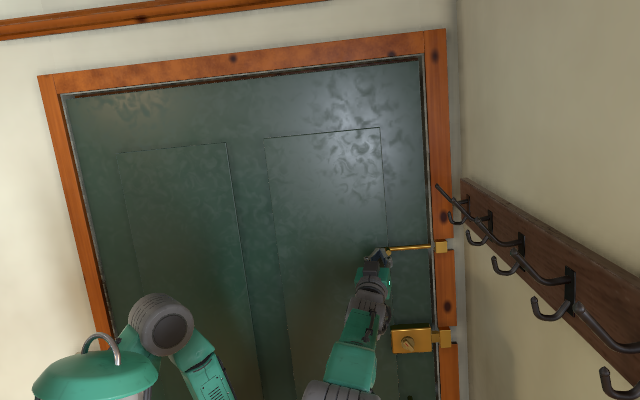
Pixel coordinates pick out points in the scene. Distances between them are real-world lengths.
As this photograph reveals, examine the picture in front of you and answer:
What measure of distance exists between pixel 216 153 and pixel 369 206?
0.394 m

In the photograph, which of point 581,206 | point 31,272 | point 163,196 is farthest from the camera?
point 31,272

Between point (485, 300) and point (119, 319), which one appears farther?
point (119, 319)

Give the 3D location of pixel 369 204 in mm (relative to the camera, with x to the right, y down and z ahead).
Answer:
(121, 11, 1037)

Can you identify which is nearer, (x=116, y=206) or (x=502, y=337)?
(x=502, y=337)

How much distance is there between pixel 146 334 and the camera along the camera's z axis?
766 mm

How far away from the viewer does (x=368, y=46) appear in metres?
0.951

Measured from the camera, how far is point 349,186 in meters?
1.030

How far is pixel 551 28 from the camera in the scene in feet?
1.734

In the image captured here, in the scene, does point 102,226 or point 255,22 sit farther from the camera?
point 102,226

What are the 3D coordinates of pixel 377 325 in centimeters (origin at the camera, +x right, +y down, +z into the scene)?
(9.9, 21.6, 73.0)

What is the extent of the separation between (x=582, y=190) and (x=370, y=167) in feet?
1.843

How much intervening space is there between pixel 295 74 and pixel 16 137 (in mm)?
714

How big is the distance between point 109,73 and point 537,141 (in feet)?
3.013

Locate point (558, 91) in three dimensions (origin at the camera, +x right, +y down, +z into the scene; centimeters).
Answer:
(29.5, -13.4, 52.5)

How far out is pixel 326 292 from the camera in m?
1.093

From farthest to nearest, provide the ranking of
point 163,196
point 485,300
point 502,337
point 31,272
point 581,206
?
point 31,272 → point 163,196 → point 485,300 → point 502,337 → point 581,206

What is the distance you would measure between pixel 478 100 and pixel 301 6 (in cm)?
44.2

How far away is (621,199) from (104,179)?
1061 millimetres

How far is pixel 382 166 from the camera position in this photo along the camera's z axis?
1.016m

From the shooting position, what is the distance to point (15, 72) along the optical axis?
40.23 inches

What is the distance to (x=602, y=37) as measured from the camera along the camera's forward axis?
42.8 centimetres

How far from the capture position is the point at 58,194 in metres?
1.083
